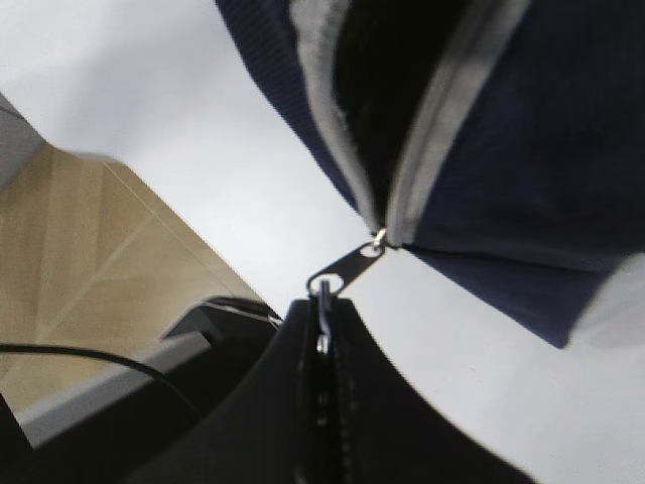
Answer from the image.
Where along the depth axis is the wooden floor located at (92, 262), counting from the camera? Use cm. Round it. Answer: 116 cm.
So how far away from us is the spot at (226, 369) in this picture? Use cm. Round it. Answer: 78 cm.
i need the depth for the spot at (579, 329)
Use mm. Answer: 218 mm.
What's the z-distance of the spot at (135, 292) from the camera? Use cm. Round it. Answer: 111 cm.
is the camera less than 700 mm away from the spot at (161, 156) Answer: Yes.
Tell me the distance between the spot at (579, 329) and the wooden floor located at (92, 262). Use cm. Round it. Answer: 115 cm.
